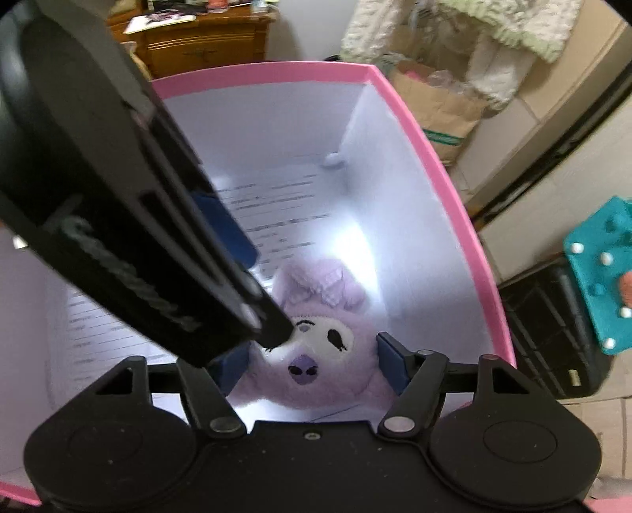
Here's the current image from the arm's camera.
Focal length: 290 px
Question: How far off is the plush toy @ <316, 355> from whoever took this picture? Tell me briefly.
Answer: The camera depth at the plush toy @ <316, 355> is 0.13 m.

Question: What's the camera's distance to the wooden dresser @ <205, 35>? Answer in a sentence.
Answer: The picture puts the wooden dresser @ <205, 35> at a depth of 0.63 m.

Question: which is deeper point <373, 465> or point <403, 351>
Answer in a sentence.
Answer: As for point <373, 465> and point <403, 351>, the farther away is point <403, 351>.

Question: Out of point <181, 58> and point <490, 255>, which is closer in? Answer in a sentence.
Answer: Of the two, point <181, 58> and point <490, 255>, the one nearest the camera is point <181, 58>.

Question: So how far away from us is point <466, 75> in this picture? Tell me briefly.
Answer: The depth of point <466, 75> is 0.71 m.

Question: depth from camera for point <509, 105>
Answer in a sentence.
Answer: Seen from the camera, point <509, 105> lies at a depth of 0.71 m.

